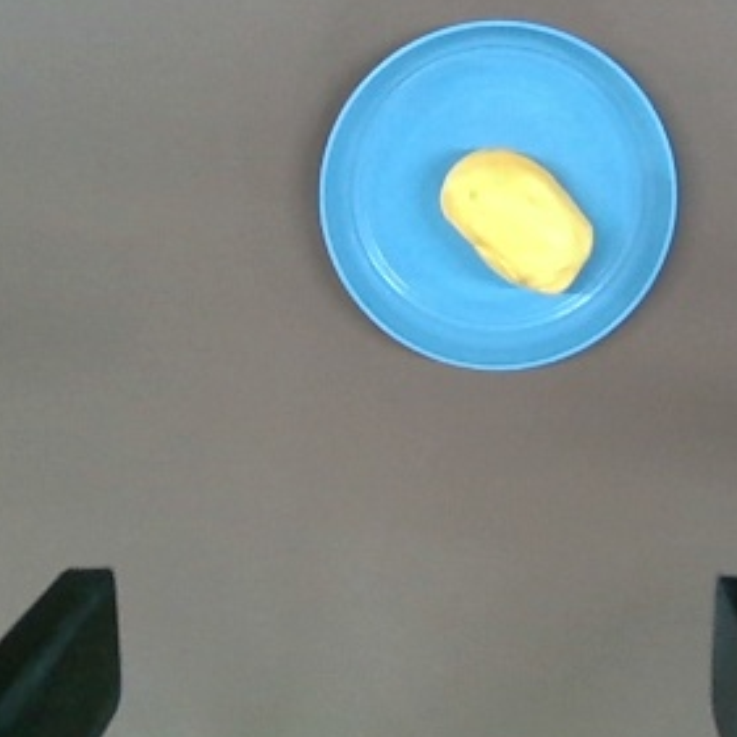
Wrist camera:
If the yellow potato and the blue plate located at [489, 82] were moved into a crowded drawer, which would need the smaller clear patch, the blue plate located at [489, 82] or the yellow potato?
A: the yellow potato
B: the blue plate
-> A
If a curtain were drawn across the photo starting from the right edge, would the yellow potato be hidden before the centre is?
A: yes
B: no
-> A
